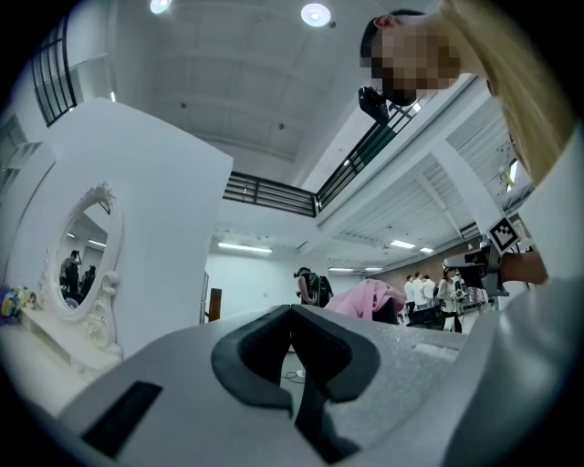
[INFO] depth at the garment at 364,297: 0.38m.
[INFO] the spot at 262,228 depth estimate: 2.86m.
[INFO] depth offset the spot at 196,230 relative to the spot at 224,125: -3.16m.
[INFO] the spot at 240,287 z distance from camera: 3.05m.
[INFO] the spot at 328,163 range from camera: 4.81m.
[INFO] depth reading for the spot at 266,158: 5.07m.
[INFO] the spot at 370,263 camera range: 5.82m.
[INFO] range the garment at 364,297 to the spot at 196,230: 0.78m.
